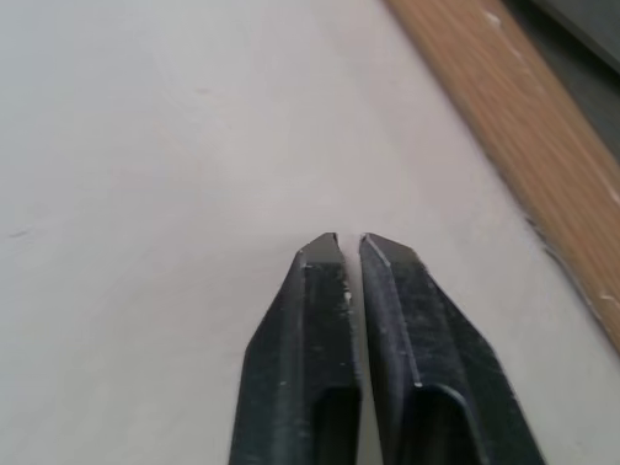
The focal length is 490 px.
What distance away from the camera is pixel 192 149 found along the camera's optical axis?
10.7cm

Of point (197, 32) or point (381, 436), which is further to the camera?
point (197, 32)

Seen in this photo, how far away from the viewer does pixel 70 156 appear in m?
0.098

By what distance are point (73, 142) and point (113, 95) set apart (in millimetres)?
15

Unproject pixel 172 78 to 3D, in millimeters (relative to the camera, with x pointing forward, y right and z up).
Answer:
(113, -32, 36)

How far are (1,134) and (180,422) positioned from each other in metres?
0.066

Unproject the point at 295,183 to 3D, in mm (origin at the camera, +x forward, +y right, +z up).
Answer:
(110, -3, 11)

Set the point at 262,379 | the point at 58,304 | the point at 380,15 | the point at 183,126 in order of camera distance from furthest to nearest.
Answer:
the point at 380,15
the point at 183,126
the point at 58,304
the point at 262,379

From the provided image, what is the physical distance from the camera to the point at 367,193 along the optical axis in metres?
0.114

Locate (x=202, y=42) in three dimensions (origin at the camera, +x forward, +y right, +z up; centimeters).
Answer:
(12.0, -2.7, 4.8)

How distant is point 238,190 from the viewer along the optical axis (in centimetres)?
10.7

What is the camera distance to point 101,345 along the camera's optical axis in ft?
0.281

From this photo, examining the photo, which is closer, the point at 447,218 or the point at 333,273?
the point at 333,273

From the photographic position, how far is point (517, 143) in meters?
0.130

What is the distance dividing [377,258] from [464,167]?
57mm

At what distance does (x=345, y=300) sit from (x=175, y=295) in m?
0.037

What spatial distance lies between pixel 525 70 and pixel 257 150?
7.5 centimetres

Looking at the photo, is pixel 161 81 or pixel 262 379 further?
pixel 161 81

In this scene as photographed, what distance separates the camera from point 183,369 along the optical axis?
0.088 metres

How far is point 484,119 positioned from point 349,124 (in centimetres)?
4.0

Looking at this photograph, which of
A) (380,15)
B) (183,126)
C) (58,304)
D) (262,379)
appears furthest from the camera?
(380,15)

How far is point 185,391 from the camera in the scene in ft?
0.284

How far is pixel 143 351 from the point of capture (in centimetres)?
8.7
